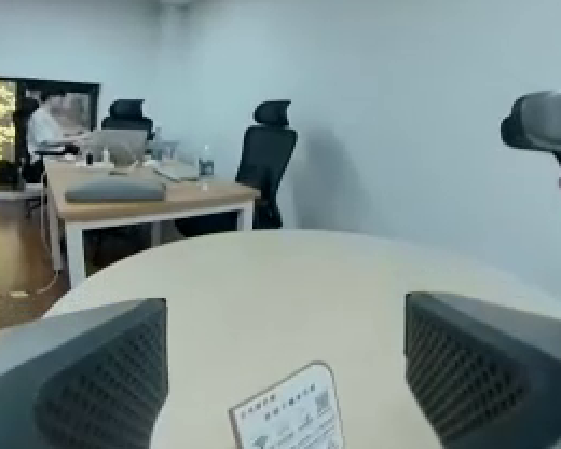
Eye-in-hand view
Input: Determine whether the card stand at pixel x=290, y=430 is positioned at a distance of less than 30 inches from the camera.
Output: yes
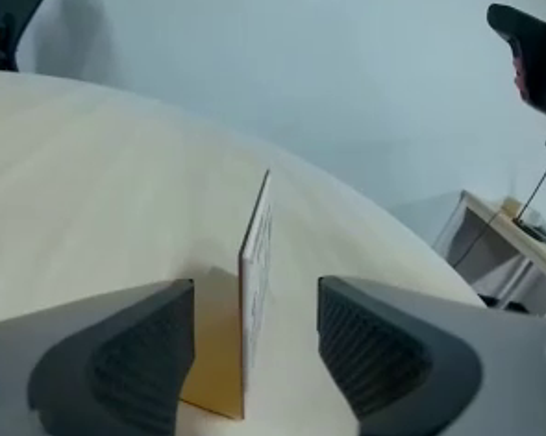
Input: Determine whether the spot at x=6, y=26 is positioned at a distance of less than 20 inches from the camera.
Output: no
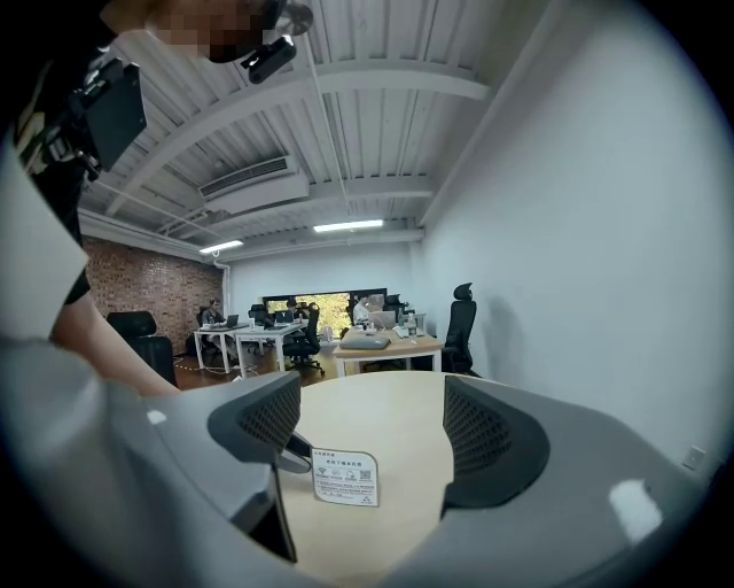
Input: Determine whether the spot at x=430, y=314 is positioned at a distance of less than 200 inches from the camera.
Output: yes
